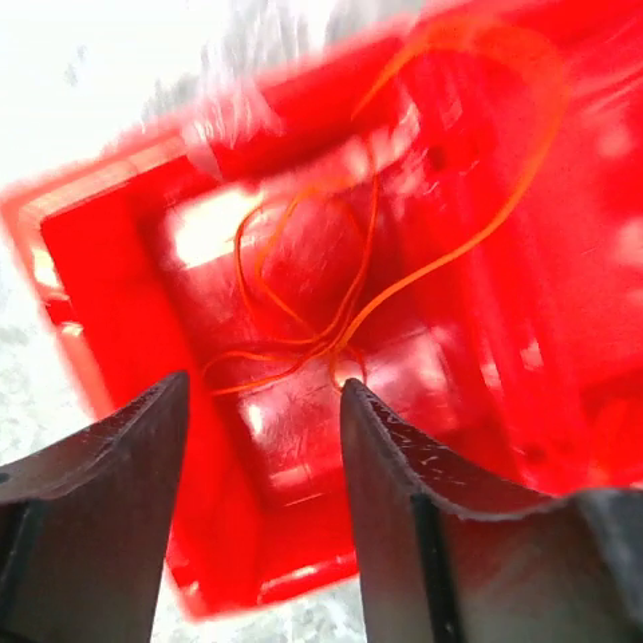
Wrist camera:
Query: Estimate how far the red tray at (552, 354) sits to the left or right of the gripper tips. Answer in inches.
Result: right: 3.1 in
